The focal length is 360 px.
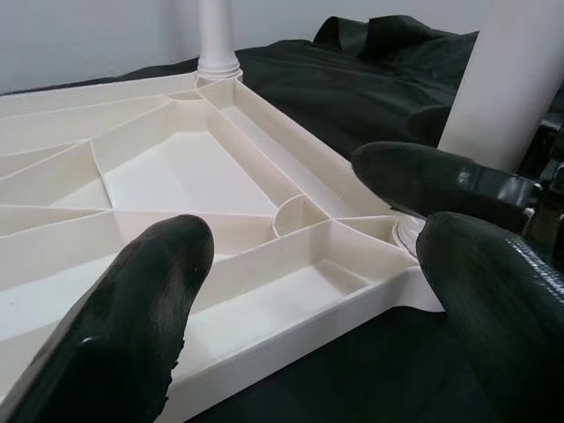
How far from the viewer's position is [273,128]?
0.341m

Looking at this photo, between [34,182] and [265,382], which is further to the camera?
[34,182]

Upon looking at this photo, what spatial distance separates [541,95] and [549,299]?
0.114 meters

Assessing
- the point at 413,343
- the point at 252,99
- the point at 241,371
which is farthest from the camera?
the point at 252,99

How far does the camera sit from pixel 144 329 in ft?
0.207

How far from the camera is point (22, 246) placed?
7.41 inches

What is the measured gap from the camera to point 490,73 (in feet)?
0.470

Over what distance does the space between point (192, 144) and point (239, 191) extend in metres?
0.084

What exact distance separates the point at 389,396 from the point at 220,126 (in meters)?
0.252

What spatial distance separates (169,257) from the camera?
0.253 ft

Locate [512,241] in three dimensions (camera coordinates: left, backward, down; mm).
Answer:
(-45, -72, 6)

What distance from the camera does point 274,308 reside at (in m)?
0.187

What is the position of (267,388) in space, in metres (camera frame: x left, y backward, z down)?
(0.009, -0.173, 0.086)

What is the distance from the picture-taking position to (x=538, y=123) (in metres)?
0.148

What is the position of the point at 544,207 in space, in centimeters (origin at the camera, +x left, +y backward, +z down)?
(-9.7, -13.6, -0.1)

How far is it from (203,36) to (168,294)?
362 millimetres

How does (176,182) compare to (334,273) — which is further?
(176,182)

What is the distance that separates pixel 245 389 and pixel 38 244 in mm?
133

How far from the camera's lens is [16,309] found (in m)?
0.182

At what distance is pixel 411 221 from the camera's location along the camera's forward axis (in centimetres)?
18.3

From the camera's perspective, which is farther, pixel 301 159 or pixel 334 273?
pixel 301 159

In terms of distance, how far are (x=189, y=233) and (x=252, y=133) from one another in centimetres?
27.5

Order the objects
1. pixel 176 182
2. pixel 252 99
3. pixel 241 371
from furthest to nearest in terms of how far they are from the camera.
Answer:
1. pixel 252 99
2. pixel 176 182
3. pixel 241 371
